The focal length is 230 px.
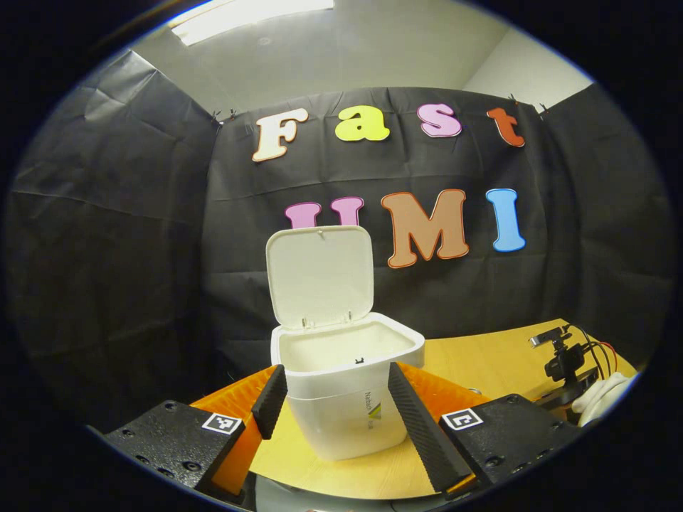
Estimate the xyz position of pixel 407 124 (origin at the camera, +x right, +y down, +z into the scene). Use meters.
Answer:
(0.274, -0.617, 0.752)

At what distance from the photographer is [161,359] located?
0.477 metres

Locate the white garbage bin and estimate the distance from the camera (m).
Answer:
(348, 398), 0.216 m

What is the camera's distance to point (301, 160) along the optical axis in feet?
2.679

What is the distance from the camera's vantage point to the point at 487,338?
0.624 metres

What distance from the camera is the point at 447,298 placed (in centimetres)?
77.3

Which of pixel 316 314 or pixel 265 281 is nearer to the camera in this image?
pixel 316 314

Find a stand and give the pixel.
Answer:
(560,356)

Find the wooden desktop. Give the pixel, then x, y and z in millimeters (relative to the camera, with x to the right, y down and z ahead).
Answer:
[493, 359], at (450, 344, 486)

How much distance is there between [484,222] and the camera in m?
0.733

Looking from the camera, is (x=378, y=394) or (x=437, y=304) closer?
(x=378, y=394)

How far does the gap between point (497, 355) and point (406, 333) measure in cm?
47.6

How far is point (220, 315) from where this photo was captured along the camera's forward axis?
0.884 m

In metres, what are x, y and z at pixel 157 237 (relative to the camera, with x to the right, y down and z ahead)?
(-0.609, -0.070, 0.563)

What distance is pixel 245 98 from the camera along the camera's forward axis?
2.950 feet

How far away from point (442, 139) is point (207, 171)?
1046 millimetres

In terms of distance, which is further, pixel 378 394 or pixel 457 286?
pixel 457 286

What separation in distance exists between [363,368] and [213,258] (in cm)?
87.7

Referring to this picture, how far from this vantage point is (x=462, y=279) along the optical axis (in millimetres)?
762

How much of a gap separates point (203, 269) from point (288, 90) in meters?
1.142
